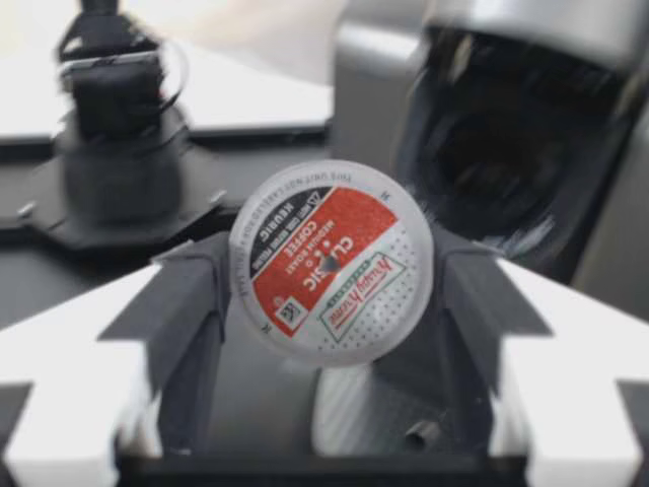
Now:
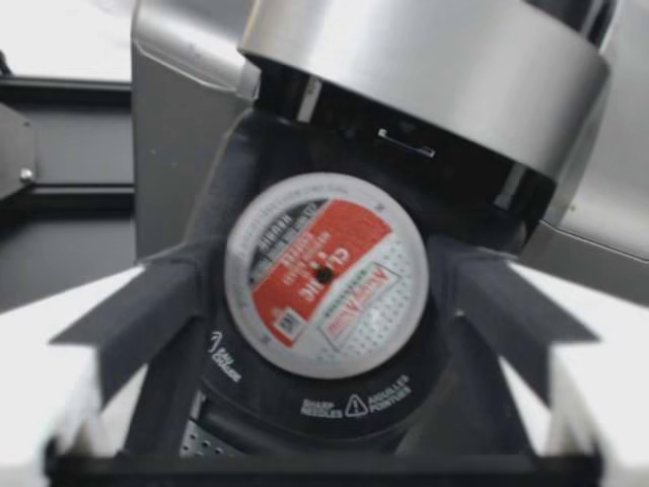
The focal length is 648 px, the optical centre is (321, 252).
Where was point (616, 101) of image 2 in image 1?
out of view
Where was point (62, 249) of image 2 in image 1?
hidden
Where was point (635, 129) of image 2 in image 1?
out of view
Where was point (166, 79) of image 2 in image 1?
[356, 78]
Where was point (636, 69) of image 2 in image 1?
out of view
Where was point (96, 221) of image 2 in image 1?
hidden
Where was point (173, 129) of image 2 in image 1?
[360, 114]
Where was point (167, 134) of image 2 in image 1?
[355, 118]
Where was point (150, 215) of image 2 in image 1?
hidden
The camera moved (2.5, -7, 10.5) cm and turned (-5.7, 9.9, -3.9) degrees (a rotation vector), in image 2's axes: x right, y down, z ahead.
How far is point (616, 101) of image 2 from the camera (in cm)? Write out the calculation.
Same point in image 1: out of view, so can't triangulate
Depth ≈ 24.3 cm
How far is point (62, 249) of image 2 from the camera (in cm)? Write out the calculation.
Same point in image 1: hidden, so can't triangulate
Depth ≈ 53.4 cm
